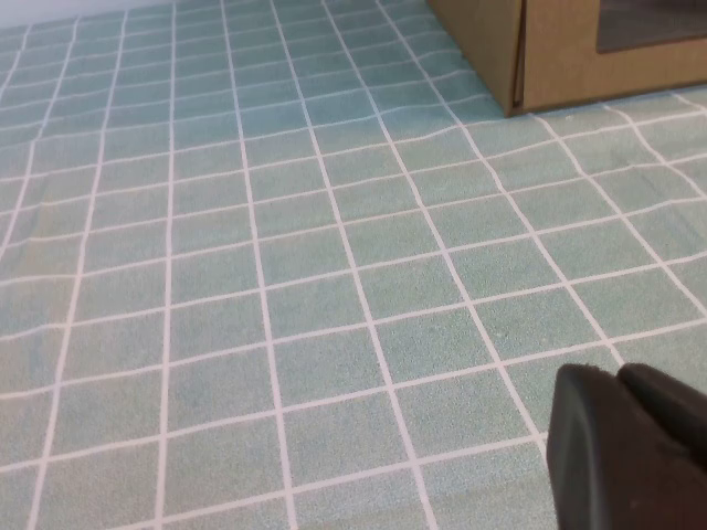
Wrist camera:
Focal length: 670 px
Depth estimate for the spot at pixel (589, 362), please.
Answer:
Around 0.282 m.
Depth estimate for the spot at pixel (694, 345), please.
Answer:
Around 0.284 m.
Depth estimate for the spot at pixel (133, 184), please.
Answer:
Around 0.423 m.
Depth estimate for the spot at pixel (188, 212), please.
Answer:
Around 0.394 m.
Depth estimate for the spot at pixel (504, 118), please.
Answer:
Around 0.441 m.
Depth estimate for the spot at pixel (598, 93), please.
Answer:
Around 0.432 m.
